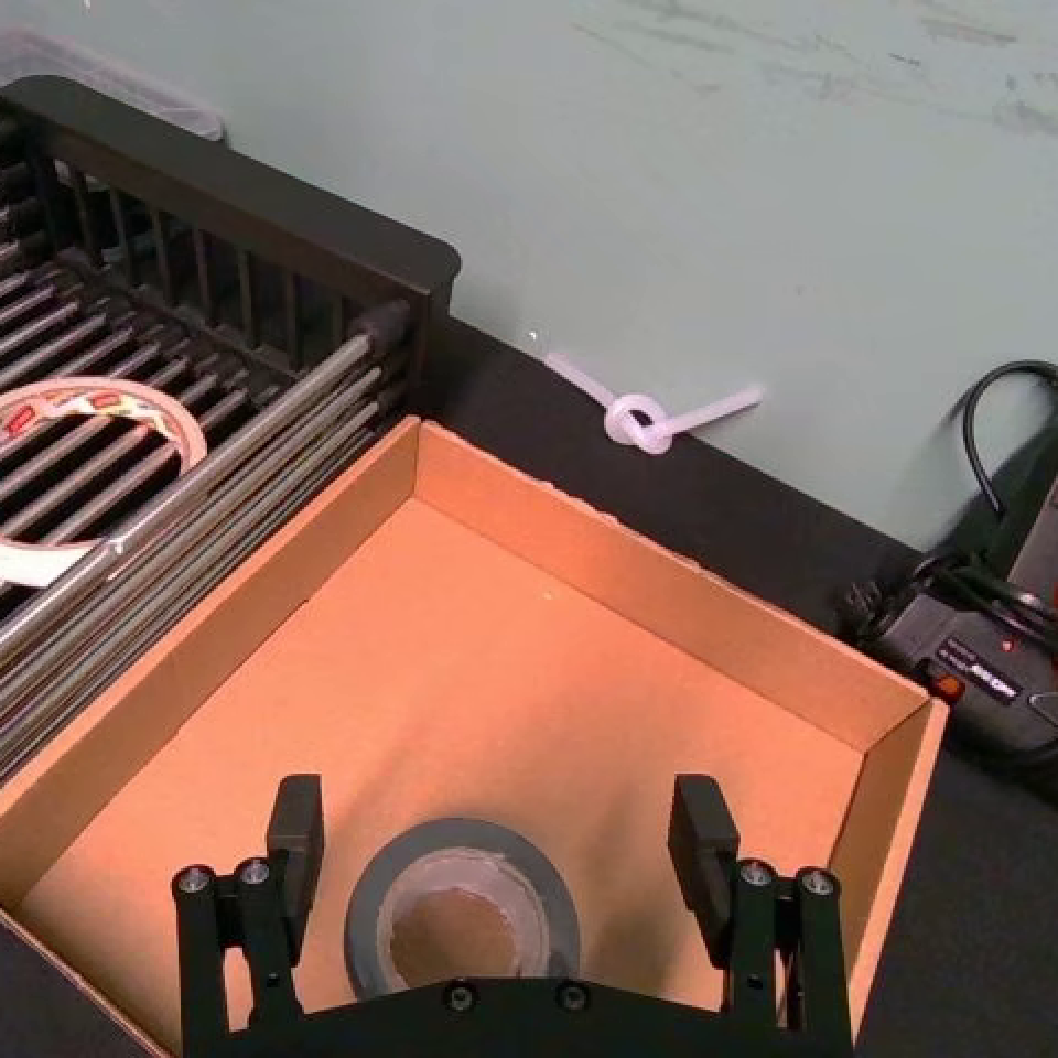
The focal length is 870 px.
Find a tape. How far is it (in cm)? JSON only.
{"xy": [514, 924], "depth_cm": 23.3}
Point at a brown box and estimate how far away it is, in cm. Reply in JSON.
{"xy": [455, 640], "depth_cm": 30.1}
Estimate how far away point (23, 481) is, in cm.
31.5
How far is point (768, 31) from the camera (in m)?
0.269
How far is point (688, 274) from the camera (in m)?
0.334
